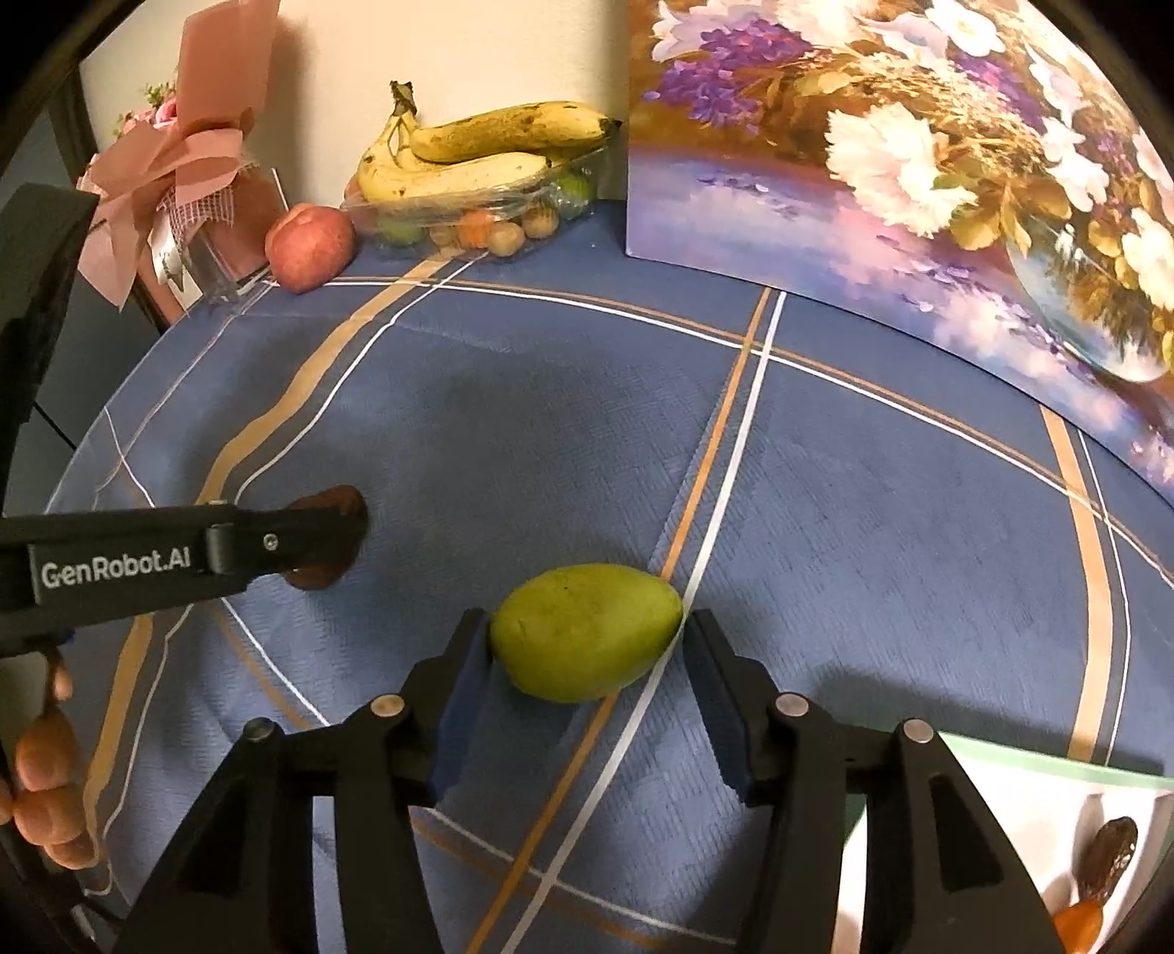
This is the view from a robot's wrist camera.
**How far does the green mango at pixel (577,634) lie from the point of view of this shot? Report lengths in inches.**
Roughly 4.0 in.

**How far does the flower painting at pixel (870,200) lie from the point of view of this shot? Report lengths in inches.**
Roughly 6.2 in.

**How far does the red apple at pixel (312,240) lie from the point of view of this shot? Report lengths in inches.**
Roughly 10.1 in.

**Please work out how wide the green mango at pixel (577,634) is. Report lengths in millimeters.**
Close to 48 mm.

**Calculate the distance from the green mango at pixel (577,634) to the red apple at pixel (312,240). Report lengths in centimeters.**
~35.0 cm

